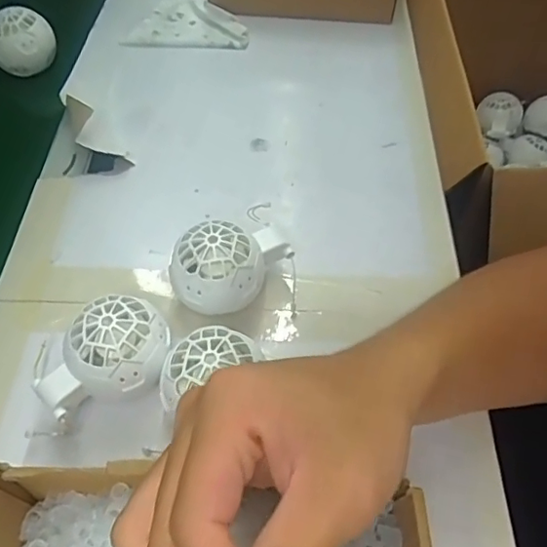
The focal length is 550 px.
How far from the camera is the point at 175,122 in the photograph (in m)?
0.48

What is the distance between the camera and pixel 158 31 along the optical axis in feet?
1.84

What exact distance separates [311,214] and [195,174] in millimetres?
103

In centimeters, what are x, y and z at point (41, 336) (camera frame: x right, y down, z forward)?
(-15.6, 4.3, 37.0)

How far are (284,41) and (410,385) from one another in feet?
1.40

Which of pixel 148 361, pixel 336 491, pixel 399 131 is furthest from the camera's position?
pixel 399 131

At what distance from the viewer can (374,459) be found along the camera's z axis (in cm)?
19.7

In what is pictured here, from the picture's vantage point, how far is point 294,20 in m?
0.56

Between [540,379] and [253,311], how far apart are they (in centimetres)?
18.0

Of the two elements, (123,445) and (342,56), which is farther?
(342,56)

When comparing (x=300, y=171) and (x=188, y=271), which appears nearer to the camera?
(x=188, y=271)

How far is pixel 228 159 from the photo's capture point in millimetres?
467

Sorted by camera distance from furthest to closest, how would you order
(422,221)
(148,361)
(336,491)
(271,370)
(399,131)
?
(399,131)
(422,221)
(148,361)
(271,370)
(336,491)

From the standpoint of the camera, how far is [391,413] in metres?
0.21

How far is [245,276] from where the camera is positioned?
13.89 inches

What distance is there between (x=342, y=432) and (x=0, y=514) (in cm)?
18.6

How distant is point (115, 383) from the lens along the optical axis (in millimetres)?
319

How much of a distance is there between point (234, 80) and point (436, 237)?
24.4 cm

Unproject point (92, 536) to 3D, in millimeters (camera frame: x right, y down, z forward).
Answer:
(-88, 128, 273)

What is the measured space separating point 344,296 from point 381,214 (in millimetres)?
86

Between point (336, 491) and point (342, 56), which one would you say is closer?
point (336, 491)

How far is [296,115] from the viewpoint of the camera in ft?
1.64

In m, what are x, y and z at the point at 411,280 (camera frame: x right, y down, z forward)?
(0.100, 0.005, 0.405)
